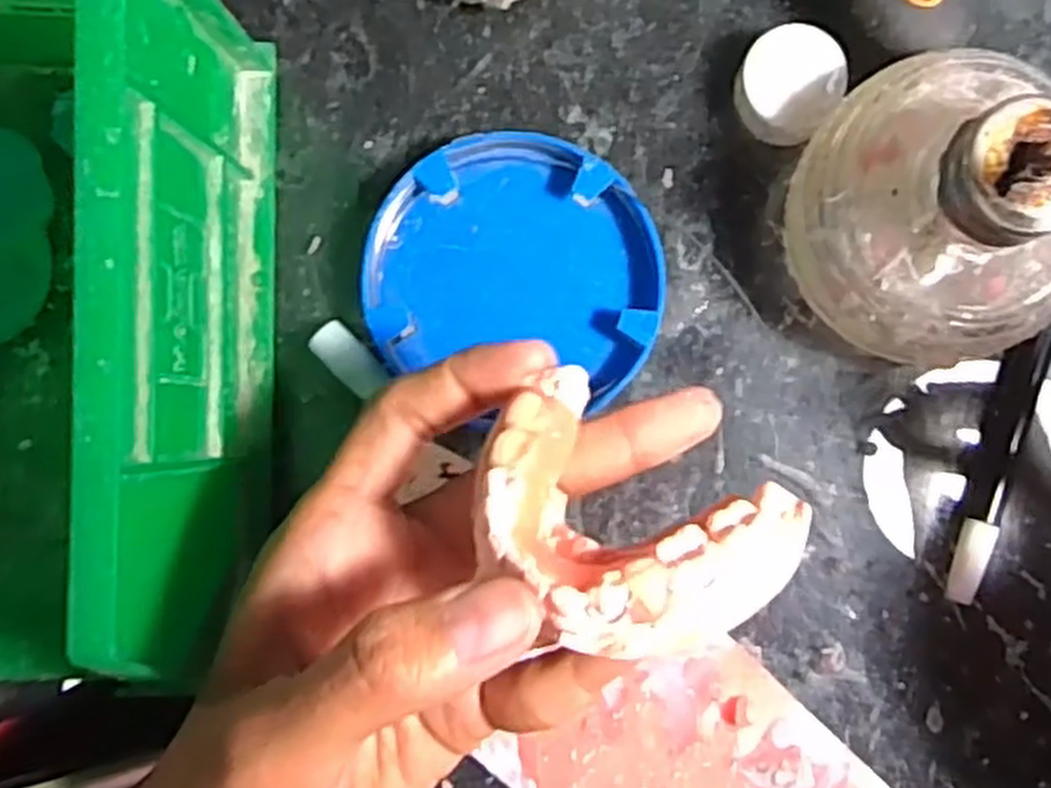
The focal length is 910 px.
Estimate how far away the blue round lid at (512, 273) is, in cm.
25.4
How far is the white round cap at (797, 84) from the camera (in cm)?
25.5
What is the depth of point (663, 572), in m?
0.172
